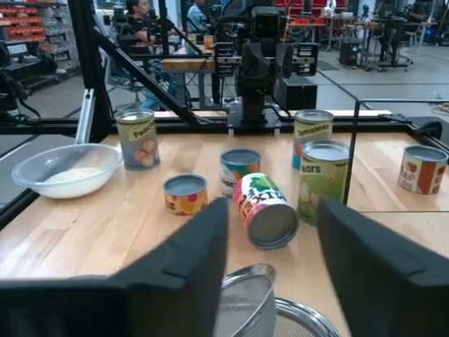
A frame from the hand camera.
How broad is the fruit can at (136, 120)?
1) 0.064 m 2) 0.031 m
1
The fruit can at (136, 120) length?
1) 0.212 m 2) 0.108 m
2
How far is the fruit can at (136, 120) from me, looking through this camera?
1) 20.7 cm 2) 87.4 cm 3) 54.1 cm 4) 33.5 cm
3
